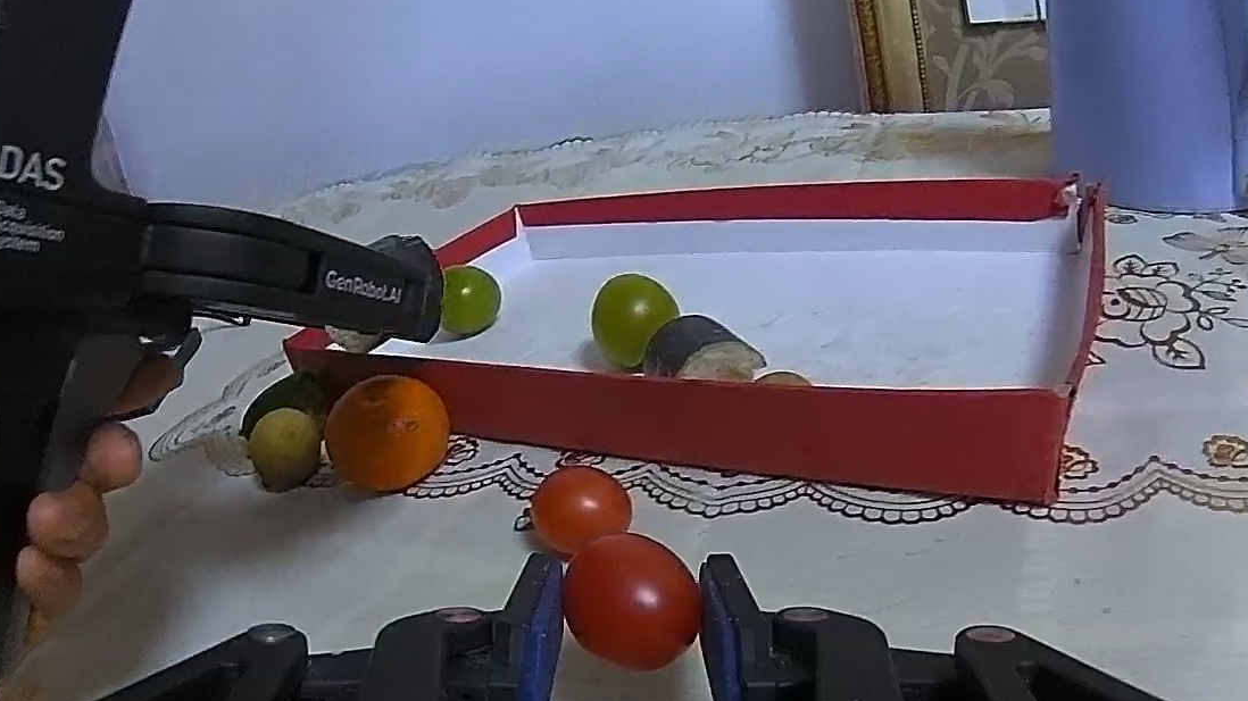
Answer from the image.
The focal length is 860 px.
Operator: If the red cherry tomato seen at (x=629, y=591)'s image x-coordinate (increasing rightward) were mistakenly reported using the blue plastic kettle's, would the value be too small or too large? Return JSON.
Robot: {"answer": "too large"}
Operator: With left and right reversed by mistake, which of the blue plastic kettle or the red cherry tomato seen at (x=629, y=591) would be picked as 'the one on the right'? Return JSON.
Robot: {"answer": "the red cherry tomato"}
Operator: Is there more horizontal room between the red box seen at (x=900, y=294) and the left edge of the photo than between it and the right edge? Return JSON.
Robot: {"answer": "yes"}
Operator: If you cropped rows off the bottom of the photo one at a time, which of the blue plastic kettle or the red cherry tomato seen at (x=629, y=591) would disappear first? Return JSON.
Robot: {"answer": "the red cherry tomato"}
